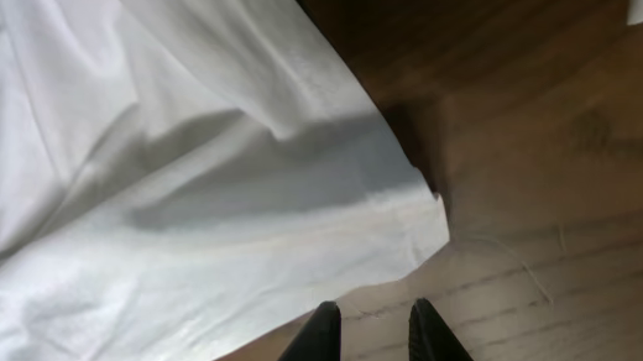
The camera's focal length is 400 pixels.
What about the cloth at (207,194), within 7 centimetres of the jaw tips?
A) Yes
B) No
B
